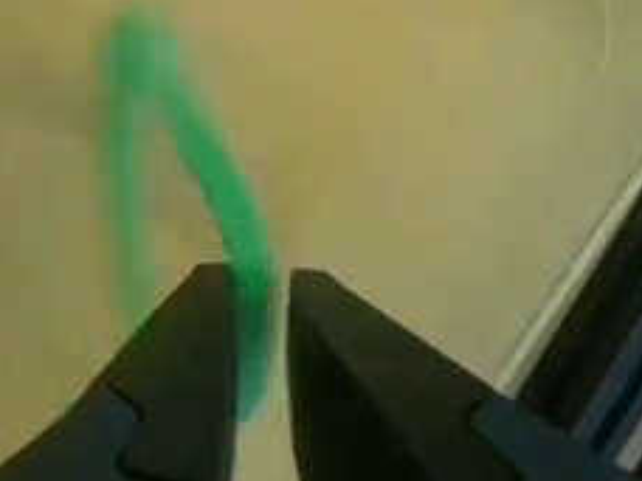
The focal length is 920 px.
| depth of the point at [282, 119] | 0.201 m |
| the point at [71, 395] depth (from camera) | 0.194 m |
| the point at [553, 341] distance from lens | 0.257 m |
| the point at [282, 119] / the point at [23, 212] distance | 0.060 m |
